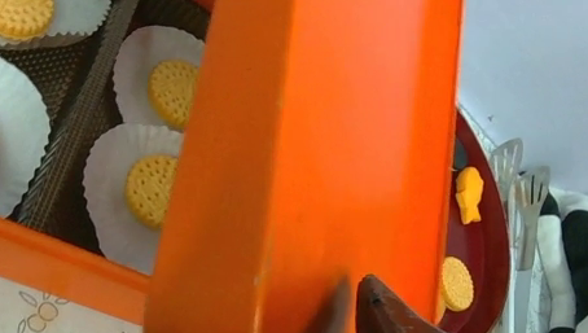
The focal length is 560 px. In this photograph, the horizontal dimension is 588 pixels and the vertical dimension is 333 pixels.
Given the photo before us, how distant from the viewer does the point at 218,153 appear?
3.70 inches

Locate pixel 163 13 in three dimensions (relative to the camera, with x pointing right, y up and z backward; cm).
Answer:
(-8.5, 9.9, -37.5)

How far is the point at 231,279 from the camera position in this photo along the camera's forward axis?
0.079 meters

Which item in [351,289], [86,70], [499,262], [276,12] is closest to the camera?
[276,12]

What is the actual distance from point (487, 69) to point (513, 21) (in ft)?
0.208

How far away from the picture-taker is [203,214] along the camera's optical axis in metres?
0.090

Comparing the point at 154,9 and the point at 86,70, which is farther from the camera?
the point at 154,9

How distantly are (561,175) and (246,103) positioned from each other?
2.314 ft

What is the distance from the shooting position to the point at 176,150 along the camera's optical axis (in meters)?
0.358

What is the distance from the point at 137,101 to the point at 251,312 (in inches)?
12.10

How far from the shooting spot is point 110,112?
0.346 metres

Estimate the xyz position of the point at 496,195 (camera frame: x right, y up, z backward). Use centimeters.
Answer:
(21.0, -3.0, -57.8)

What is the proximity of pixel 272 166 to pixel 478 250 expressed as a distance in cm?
50.9

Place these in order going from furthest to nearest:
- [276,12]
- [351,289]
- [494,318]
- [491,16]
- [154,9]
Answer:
1. [491,16]
2. [494,318]
3. [154,9]
4. [351,289]
5. [276,12]

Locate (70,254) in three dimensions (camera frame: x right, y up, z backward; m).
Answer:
(-0.097, -0.038, -0.240)

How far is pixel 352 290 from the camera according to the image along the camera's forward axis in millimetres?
148

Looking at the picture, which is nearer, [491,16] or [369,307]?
[369,307]

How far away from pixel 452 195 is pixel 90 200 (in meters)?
0.375

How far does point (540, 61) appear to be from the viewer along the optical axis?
2.048 feet

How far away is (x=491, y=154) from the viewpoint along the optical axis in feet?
2.165

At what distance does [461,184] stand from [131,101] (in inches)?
13.62

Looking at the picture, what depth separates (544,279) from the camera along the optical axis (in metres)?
0.620
